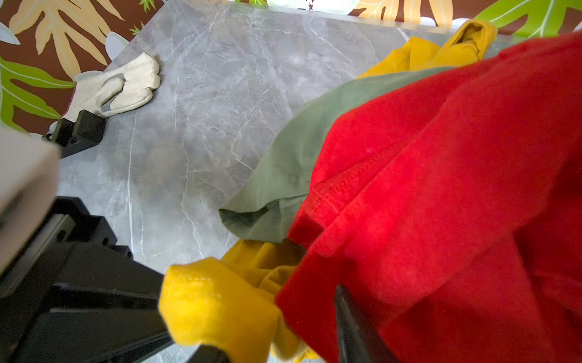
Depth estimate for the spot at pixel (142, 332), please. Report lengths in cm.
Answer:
around 9.3 cm
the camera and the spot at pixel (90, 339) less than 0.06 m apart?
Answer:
no
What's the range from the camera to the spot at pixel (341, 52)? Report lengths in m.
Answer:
around 0.336 m
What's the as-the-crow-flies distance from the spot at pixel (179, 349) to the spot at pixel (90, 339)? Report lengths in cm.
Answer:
around 20.1 cm
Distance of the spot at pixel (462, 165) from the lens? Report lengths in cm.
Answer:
around 6.8 cm
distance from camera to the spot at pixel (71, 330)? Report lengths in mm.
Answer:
around 80 mm
